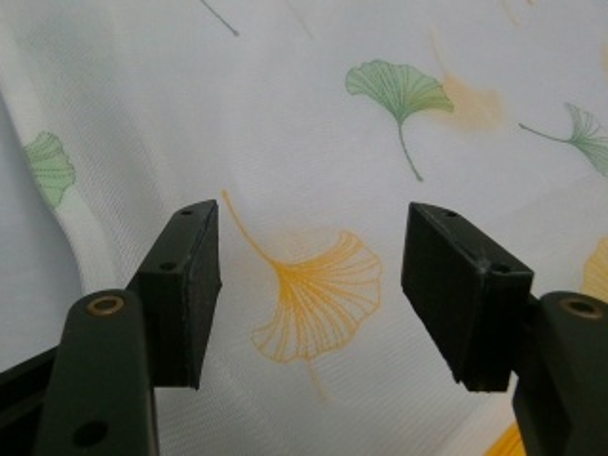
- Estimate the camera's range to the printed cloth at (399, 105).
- It's 19 cm away.
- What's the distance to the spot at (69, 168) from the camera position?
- Approximately 12 cm.
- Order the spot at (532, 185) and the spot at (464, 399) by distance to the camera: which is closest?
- It's the spot at (464, 399).
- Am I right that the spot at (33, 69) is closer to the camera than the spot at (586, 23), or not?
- Yes
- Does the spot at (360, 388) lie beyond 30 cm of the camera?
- No
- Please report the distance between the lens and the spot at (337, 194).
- It's about 16 cm away.
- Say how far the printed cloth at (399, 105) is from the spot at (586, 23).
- 17 cm
